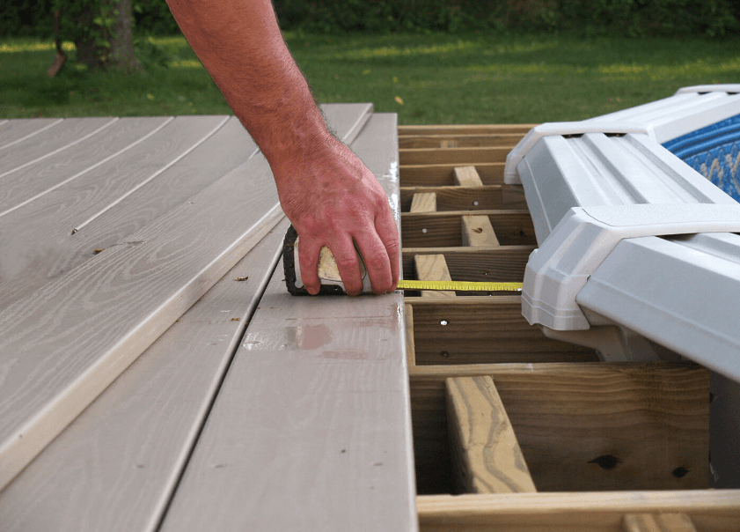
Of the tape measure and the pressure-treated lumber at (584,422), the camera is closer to the pressure-treated lumber.
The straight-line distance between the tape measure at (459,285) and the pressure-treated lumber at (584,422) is 8.2 inches.
